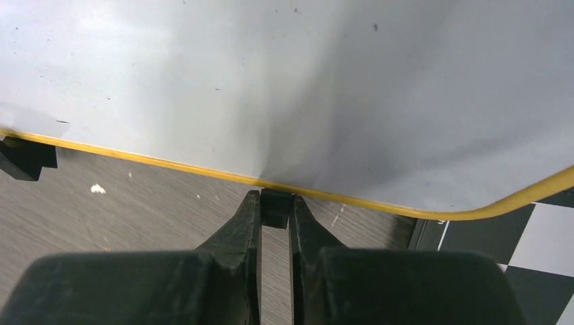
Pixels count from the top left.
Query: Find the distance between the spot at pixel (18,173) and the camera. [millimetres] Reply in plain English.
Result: Looking through the camera, the spot at pixel (18,173) is about 155 mm away.
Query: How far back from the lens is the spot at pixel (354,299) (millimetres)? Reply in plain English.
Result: Along the camera's viewing axis, the spot at pixel (354,299) is 33 mm out.
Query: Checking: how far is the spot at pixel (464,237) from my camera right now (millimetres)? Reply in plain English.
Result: The range from the camera to the spot at pixel (464,237) is 147 mm.
